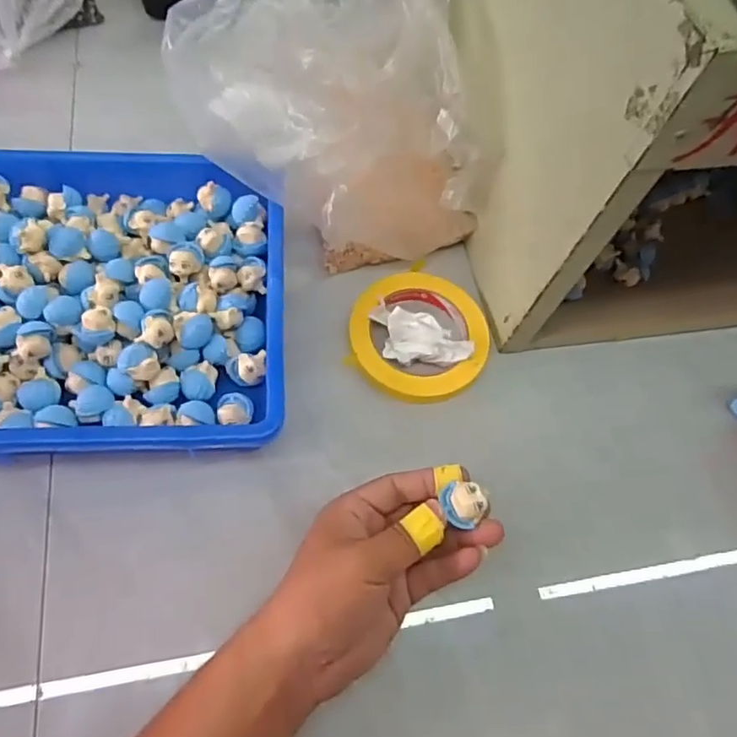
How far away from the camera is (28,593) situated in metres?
0.376

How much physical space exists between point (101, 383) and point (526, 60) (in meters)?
0.373

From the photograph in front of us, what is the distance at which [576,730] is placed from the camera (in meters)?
0.390

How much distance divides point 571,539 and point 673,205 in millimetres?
332

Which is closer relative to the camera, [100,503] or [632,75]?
[632,75]

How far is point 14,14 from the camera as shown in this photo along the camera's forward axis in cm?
51.4

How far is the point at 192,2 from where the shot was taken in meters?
0.362

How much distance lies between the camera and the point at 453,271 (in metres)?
0.530

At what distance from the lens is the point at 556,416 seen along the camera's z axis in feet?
1.557

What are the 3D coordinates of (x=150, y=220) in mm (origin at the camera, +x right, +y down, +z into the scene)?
(-175, -118, 455)

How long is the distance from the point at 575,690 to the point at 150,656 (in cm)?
26.5

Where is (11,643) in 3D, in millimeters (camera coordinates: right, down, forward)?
(-219, 167, 364)

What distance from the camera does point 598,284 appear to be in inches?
20.07

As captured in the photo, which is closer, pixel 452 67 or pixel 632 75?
pixel 632 75

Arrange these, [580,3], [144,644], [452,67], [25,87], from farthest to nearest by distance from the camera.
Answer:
[25,87], [452,67], [144,644], [580,3]

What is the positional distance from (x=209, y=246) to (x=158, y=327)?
0.083 meters

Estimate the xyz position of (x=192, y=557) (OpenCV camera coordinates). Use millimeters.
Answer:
(-117, 123, 394)

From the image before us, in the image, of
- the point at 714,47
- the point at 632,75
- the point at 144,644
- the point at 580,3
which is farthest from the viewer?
the point at 144,644

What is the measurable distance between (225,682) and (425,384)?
23.9 centimetres

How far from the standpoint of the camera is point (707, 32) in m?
0.247

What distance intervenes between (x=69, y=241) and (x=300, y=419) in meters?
0.222

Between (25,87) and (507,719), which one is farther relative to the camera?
(25,87)

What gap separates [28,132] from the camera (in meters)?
0.531
